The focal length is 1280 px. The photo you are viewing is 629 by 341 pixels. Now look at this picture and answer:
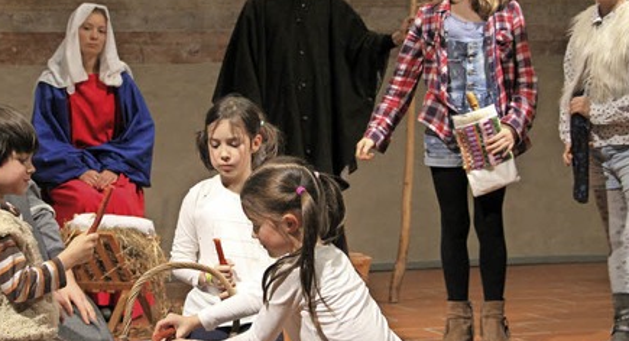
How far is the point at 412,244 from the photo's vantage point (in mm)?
9611

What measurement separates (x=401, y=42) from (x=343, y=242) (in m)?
0.89

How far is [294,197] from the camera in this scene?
318 centimetres

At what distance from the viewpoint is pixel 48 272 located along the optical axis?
320 centimetres

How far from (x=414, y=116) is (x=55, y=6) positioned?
2.62 m

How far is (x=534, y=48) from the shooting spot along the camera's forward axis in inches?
385

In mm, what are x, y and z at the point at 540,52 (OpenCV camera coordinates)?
(1720, -899, 9799)

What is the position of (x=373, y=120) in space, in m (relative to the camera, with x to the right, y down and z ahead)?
(0.24, -0.20, 5.14)

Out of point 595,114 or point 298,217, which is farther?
point 595,114

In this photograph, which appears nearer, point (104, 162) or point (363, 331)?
point (363, 331)

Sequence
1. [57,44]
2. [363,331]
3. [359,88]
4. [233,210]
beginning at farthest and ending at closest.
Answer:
[57,44] → [359,88] → [233,210] → [363,331]

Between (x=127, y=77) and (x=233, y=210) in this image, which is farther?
(x=127, y=77)

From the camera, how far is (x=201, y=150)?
449cm

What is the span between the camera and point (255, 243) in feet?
14.1

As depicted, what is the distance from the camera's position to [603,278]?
837cm

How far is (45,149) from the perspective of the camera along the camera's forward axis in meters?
6.09

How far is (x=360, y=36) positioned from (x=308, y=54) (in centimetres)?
27

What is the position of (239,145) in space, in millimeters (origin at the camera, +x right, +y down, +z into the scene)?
(-252, -85, 4276)

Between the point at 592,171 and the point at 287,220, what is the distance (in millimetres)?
2136

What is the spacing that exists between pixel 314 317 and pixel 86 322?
46.1 inches

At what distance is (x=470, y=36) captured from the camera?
16.4ft

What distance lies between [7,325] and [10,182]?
1.21ft

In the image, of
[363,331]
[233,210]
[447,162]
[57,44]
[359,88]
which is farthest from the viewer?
[57,44]
